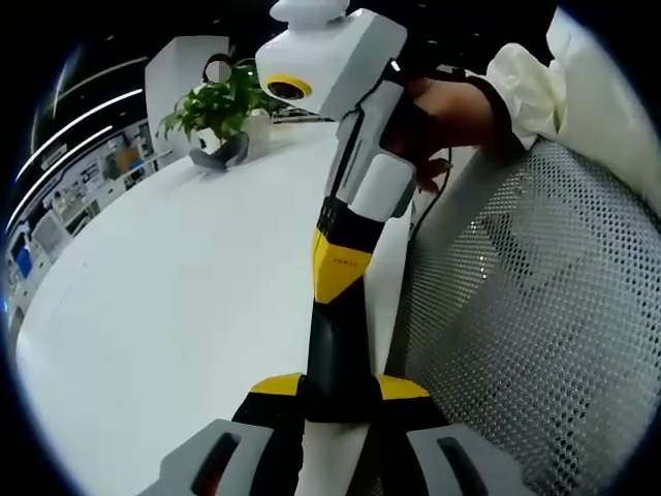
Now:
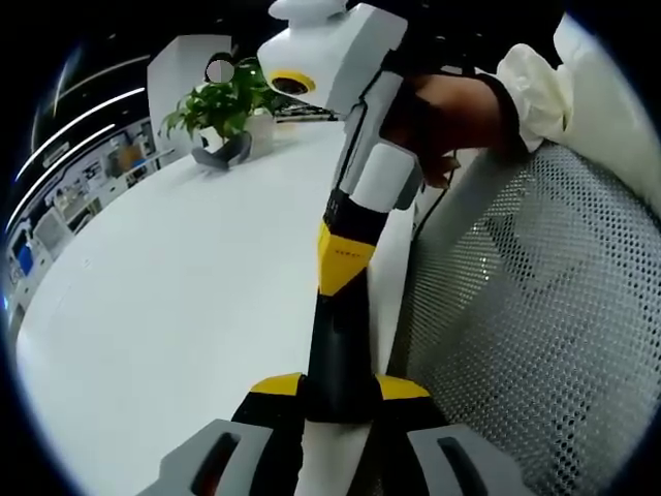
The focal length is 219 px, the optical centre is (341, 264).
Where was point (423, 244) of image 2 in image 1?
[421, 244]
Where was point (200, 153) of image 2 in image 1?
[198, 154]
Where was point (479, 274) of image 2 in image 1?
[477, 272]
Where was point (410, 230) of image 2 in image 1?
[407, 231]
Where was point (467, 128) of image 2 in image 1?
[463, 128]
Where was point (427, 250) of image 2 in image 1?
[424, 250]
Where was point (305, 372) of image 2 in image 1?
[304, 372]
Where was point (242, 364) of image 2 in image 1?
[241, 364]
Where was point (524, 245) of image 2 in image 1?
[521, 243]
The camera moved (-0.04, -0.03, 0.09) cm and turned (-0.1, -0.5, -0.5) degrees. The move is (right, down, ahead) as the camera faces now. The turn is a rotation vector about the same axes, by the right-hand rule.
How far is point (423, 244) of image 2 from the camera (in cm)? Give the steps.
Same point in image 1: (421, 244)
Lens distortion: small
Without the rotation = (421, 244) rotated by (0.1, 0.5, 0.5) degrees = (423, 244)
Parallax in x = 423 - 423 = 0 px, too small to triangulate
Depth by eye ≈ 20.1 cm
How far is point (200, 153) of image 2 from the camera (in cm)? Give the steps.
Same point in image 1: (198, 154)
Lens distortion: too large to triangulate
Depth by eye ≈ 39.7 cm
